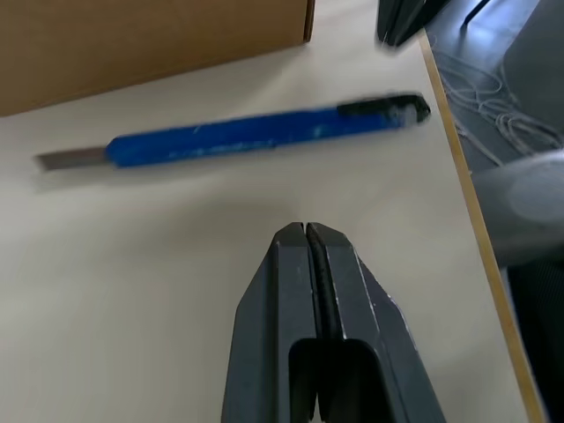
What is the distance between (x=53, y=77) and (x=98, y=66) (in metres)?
0.020

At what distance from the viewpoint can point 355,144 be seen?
150 mm

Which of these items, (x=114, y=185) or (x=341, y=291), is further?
(x=114, y=185)

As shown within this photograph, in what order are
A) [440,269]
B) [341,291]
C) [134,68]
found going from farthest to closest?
[134,68] → [440,269] → [341,291]

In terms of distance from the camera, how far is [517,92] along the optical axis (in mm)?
992

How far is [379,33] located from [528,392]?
0.420 feet

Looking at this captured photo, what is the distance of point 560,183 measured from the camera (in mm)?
272

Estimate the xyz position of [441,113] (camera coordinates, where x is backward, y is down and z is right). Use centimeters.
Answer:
(-16.1, -4.6, 7.5)

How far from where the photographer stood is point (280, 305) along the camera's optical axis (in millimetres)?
62

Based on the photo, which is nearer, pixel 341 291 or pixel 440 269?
pixel 341 291

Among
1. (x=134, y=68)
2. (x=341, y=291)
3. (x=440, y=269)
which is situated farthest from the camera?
(x=134, y=68)

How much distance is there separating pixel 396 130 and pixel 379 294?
10.8cm

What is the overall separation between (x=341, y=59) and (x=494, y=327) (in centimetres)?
14.7

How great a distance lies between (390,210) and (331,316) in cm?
7.8

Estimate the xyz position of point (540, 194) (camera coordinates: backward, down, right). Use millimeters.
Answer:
(-282, -15, 214)

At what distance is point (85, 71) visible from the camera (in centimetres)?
15.6

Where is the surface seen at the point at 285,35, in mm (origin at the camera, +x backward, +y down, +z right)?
(-179, -91, 3)

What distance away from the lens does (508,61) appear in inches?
39.58

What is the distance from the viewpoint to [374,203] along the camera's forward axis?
0.431 feet

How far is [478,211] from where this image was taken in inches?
5.09

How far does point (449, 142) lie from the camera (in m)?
0.150

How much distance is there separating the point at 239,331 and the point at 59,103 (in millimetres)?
161
